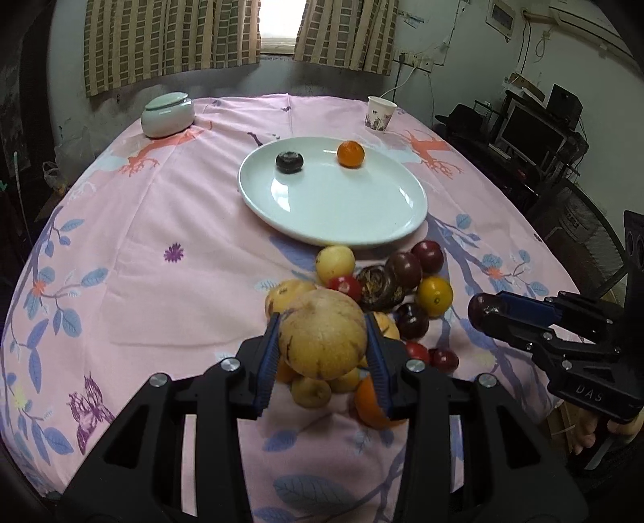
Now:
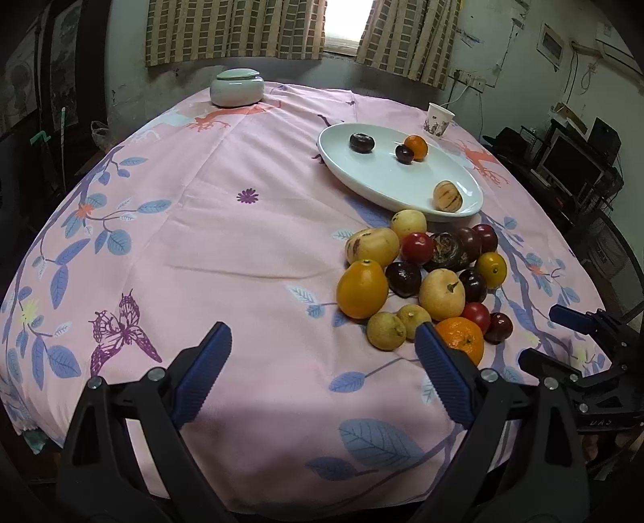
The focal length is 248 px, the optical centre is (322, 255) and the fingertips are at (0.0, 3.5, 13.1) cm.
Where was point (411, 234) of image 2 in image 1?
[335, 278]
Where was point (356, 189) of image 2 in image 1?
[278, 228]
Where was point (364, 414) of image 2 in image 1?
[297, 470]
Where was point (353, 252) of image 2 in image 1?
[269, 315]
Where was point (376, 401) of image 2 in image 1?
[307, 457]
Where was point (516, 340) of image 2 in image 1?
[467, 368]
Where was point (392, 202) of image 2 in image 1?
[315, 239]
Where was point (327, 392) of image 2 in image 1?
[261, 452]
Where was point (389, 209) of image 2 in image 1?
[314, 245]
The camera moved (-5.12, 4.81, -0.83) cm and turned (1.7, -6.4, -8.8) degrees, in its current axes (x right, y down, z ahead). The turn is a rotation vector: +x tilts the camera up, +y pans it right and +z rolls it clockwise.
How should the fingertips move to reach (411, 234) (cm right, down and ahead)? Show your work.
Match in image 1: (335, 278)
Lens distortion: small
Without the rotation = (335, 278) rotated by (-1.7, 6.4, 8.8) degrees = (359, 290)
Shift in y = 290 - 234 = 56 px
Pixels from centre = 290 - 255 = 35 px
Depth = (focal length · move down - pixels from centre · move ahead) / shift = (248 · 4.81 - 35 · (-0.83)) / 56 = (1192.88 - (-29.05)) / 56 = 1221.93 / 56 = 21.8 cm
Right of the camera ≈ 8.2 cm
Down from the camera ≈ -1.9 cm
Offset = (right, down, depth) - fingertips = (8.2, -1.9, 21.8) - (0.0, 3.5, 13.1) = (8.2, -5.4, 8.7) cm
Between the fingers? no
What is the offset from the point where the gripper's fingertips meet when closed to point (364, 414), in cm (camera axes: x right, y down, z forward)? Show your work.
Match in image 1: (297, 470)
Lens distortion: too large to triangulate
Estimated depth ≈ 12.4 cm
Right of the camera ≈ 2.6 cm
Down from the camera ≈ 9.5 cm
Offset = (right, down, depth) - fingertips = (2.6, 9.5, 12.4) - (0.0, 3.5, 13.1) = (2.6, 6.0, -0.7) cm
Between the fingers? no
